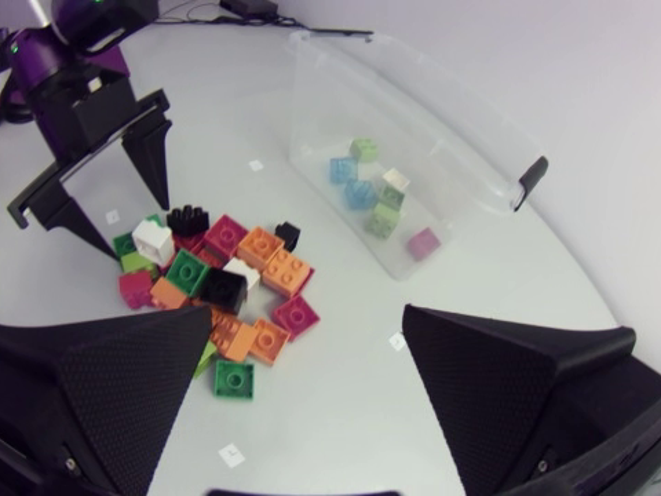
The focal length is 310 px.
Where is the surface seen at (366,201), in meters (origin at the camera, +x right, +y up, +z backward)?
(0.039, 0.049, -0.329)

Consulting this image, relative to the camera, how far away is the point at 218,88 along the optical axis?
493mm

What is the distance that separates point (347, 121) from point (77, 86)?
24.1 cm

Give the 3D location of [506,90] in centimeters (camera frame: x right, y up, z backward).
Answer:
(36.0, 30.9, -50.0)

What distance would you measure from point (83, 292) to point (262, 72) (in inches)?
21.24

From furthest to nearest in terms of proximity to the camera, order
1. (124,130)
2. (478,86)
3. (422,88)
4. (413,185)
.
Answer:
(478,86)
(422,88)
(413,185)
(124,130)

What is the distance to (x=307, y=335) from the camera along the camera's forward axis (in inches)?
11.49

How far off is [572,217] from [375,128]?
1.683 feet

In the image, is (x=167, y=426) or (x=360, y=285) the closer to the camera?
(x=167, y=426)

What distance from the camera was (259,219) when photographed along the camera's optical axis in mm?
353

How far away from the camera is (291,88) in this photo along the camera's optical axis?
54.7 cm

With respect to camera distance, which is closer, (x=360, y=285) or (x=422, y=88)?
(x=360, y=285)

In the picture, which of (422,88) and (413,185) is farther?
(422,88)

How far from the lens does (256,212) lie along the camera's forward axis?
35.7 centimetres

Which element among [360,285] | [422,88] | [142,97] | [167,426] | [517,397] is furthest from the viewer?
[142,97]

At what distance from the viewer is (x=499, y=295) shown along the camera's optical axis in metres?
0.39

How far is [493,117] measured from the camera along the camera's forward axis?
32.1 centimetres

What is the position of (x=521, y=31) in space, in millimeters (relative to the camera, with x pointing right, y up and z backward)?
(377, 405, -408)

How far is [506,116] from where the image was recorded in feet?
1.02

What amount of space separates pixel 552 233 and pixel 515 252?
0.572 ft

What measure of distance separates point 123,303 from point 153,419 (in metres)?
0.25

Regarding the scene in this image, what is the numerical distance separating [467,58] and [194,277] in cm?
65.2

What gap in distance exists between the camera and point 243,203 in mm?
360
